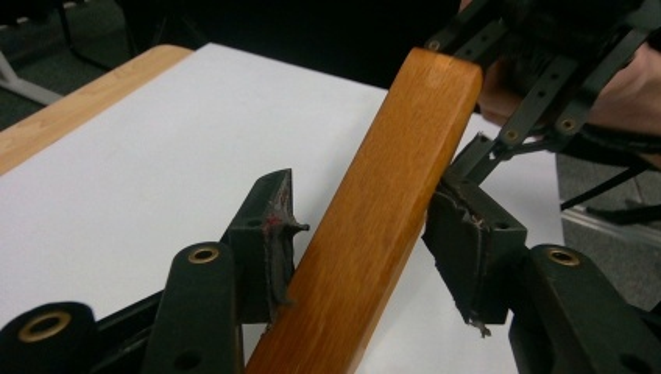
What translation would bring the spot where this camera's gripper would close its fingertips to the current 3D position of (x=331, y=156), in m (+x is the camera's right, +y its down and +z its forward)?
(-0.009, -0.041, 0.253)

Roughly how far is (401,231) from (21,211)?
1.114 feet

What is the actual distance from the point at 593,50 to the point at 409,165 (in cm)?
11.6

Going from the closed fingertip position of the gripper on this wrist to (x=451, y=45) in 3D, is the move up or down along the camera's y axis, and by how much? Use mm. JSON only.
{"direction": "up", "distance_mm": 80}

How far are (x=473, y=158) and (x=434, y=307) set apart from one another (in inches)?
6.03

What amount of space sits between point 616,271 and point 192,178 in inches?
54.11

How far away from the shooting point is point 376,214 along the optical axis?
0.095 metres

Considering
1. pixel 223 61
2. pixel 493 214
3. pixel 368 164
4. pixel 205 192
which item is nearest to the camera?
pixel 493 214

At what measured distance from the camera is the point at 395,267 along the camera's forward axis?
90 millimetres

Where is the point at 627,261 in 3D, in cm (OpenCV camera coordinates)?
(101.8, 25.3, 115.2)

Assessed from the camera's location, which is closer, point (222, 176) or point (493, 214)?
point (493, 214)

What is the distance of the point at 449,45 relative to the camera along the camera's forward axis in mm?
173

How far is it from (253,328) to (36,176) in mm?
253

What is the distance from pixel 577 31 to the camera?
14.5 centimetres

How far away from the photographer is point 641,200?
1400mm

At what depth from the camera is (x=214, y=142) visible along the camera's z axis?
363 mm

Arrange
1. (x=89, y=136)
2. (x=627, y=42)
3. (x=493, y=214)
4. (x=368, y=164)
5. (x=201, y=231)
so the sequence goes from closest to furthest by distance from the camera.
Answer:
(x=493, y=214) → (x=368, y=164) → (x=627, y=42) → (x=201, y=231) → (x=89, y=136)

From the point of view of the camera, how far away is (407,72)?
0.378ft

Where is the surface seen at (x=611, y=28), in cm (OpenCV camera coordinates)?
(11.9, -6.7, 14.3)

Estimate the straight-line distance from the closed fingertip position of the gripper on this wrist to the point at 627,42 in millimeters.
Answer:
144

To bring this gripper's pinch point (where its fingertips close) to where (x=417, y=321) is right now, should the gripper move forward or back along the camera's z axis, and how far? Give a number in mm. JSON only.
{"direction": "forward", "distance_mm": 138}

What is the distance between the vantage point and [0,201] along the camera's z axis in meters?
0.288

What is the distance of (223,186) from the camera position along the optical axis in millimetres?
322

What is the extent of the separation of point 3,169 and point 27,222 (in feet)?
0.351

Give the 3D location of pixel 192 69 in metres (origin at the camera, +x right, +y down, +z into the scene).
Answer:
(-0.190, -0.162, 0.463)

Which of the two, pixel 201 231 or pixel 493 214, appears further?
pixel 201 231

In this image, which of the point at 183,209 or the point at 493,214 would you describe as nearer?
the point at 493,214
